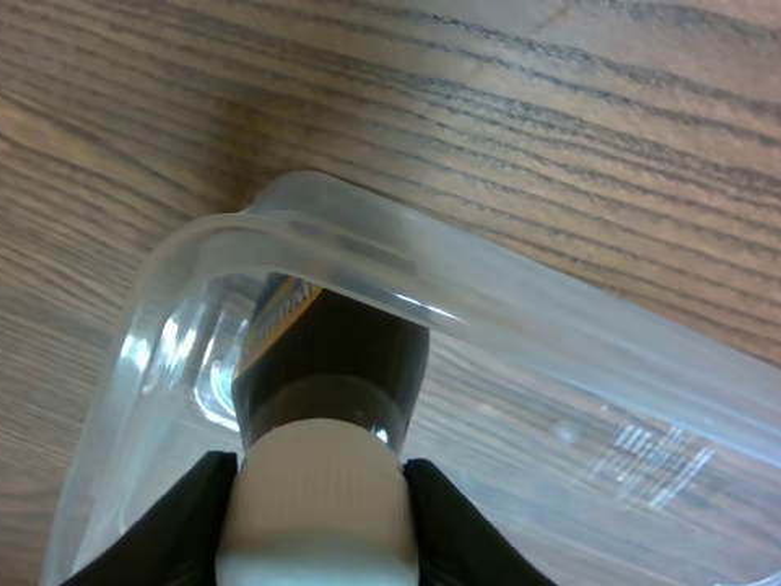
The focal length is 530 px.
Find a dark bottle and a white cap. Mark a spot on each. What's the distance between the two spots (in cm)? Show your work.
Dark bottle: at (334, 355), depth ≈ 10.4 cm
White cap: at (319, 511), depth ≈ 7.2 cm
Gap across the image ≈ 1.8 cm
Depth gap = 10.4 - 7.2 = 3.2 cm
Total distance = sqrt(gap across the image^2 + depth gap^2) = sqrt(1.8^2 + 3.2^2) = 3.7 cm
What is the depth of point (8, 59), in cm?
16.5
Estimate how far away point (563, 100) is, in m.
0.16
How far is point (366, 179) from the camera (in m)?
0.18
